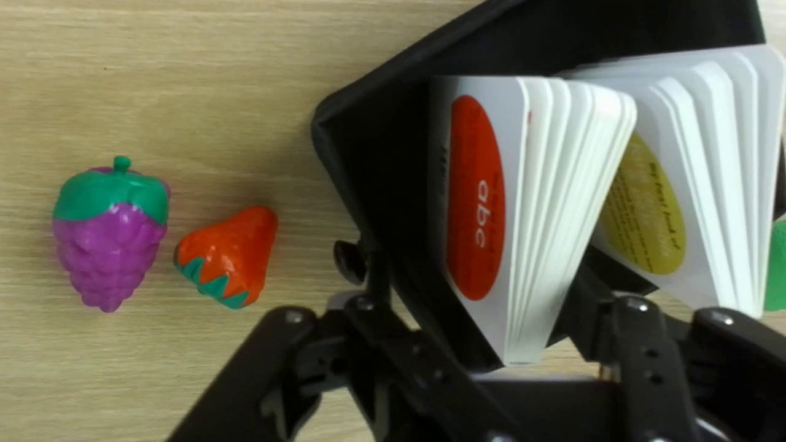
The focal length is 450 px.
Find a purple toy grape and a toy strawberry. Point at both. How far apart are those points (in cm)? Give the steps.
Purple toy grape: at (113, 239), depth ≈ 19.0 cm
Toy strawberry: at (229, 258), depth ≈ 20.5 cm
Offset across the image ≈ 4.5 cm
Depth offset = 20.5 - 19.0 = 1.5 cm
Total distance = √(offset across the image² + depth offset²) = √(4.5² + 1.5²) = 4.7 cm
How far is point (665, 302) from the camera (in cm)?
28.7
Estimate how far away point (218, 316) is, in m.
0.258
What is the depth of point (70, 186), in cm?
19.0
